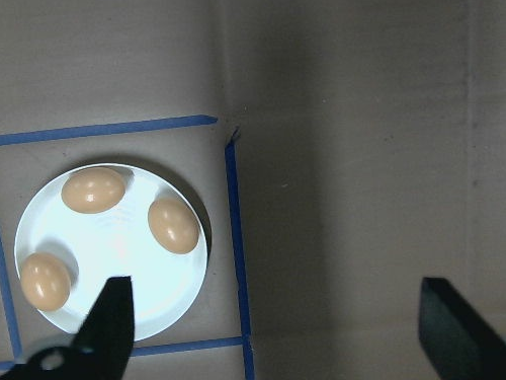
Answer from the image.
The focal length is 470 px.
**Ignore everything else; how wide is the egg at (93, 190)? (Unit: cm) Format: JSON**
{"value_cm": 4}

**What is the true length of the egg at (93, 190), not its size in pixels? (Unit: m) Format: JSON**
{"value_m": 0.06}

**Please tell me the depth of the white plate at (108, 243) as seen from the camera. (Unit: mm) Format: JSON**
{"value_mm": 458}

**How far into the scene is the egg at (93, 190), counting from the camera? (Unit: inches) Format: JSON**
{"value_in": 16}

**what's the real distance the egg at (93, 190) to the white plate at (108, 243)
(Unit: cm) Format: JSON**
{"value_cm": 7}

